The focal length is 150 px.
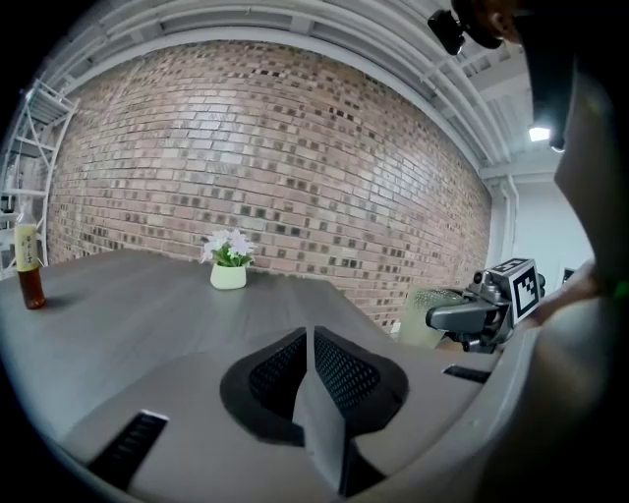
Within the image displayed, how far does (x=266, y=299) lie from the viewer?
464 mm

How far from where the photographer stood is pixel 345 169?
76.5cm

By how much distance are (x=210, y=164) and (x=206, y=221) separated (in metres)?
0.283

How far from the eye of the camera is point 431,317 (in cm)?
12.7

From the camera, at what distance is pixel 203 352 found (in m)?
0.194

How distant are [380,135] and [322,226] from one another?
0.759 metres

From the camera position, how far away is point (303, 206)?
734mm

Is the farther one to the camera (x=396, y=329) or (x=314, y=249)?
(x=396, y=329)

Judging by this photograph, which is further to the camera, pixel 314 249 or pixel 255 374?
pixel 314 249

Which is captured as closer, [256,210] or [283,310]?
[283,310]

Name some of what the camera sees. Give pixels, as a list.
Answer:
- cup (421,315)

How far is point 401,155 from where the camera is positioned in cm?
85.8

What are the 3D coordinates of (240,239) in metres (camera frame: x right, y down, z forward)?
(-0.235, -0.034, 0.447)

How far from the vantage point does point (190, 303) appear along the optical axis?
31.4 cm

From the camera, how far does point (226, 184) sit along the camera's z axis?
0.616 meters

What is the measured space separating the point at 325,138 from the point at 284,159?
0.274m

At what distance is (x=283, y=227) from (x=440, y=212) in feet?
4.361

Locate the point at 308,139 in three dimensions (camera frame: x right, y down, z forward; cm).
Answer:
(-2.9, -58.7, 68.6)
